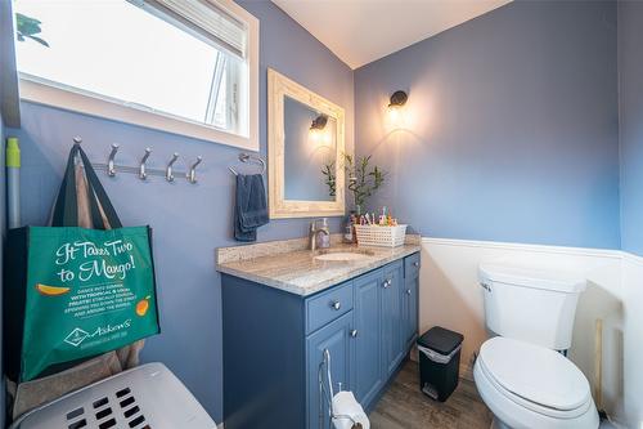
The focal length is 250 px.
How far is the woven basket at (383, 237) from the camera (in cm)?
187.8
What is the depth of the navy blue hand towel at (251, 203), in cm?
135.4
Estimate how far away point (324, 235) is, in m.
1.77
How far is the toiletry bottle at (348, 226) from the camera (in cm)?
216.7
